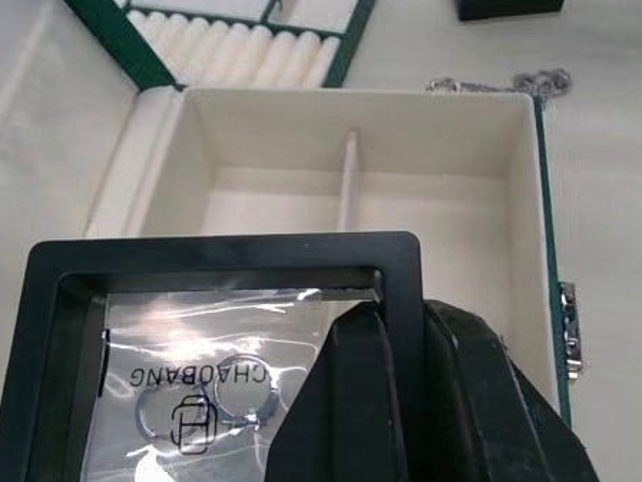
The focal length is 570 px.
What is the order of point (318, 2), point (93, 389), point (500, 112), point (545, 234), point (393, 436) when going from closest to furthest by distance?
point (393, 436), point (93, 389), point (545, 234), point (500, 112), point (318, 2)

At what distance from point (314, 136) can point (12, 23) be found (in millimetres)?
132

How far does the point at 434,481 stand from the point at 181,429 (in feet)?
0.148

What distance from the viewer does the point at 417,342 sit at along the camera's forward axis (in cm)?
8.7

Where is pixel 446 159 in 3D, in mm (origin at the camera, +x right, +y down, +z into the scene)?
(63, -40, 281)

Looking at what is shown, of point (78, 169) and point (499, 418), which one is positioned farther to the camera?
point (78, 169)

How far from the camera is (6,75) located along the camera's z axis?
0.206 meters

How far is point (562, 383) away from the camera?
6.88 inches

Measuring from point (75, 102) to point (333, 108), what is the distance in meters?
0.110

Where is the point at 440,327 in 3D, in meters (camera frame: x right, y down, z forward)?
(0.018, 0.013, 0.084)

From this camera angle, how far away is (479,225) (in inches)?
10.79

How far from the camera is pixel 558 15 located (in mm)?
358

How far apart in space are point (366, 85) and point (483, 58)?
75 millimetres

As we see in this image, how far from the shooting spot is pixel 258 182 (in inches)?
11.75

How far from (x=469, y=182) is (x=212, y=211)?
0.132 meters

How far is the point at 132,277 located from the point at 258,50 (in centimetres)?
27.0

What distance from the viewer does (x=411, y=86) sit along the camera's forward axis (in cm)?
33.8

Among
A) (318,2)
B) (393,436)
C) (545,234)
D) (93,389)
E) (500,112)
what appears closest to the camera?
(393,436)

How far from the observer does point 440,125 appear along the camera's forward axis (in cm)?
26.5

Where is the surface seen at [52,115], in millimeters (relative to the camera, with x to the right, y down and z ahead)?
(-103, -48, 222)

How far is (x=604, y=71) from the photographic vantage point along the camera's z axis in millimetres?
327

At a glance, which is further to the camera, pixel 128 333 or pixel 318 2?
pixel 318 2
